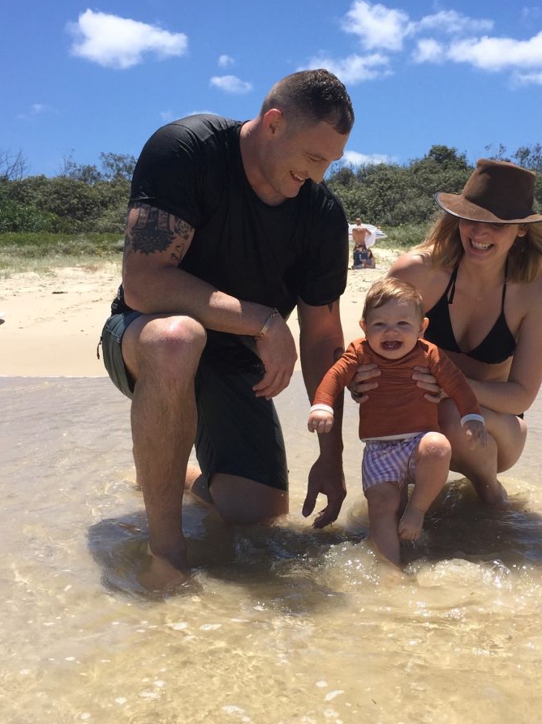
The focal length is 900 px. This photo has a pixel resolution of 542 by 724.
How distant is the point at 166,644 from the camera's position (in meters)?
2.17

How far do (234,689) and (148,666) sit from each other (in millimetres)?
216

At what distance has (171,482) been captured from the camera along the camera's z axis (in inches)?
106

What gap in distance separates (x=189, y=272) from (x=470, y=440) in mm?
1104

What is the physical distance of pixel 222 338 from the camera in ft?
10.8

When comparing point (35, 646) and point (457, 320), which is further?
point (457, 320)

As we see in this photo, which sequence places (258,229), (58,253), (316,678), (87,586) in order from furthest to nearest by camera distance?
(58,253)
(258,229)
(87,586)
(316,678)

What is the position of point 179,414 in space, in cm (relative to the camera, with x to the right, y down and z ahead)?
(-27, 15, 269)

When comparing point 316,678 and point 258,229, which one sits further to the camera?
point 258,229

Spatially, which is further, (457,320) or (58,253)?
(58,253)

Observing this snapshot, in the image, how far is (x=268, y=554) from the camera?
9.35ft

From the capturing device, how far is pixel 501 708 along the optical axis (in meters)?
1.87

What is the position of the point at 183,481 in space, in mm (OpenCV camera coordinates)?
(-257, 351, 2724)

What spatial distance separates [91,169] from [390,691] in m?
50.1

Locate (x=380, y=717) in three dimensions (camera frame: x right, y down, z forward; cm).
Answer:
(22, 71, 185)

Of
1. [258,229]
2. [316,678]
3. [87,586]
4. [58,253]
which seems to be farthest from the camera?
[58,253]

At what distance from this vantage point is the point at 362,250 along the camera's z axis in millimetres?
13921

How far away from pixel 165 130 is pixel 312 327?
889 mm

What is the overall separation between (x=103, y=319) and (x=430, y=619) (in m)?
6.53

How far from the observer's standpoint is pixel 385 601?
2444 millimetres

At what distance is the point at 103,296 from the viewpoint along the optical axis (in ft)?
32.6

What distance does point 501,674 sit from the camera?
2.01m

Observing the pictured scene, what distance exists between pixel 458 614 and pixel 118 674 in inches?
34.2
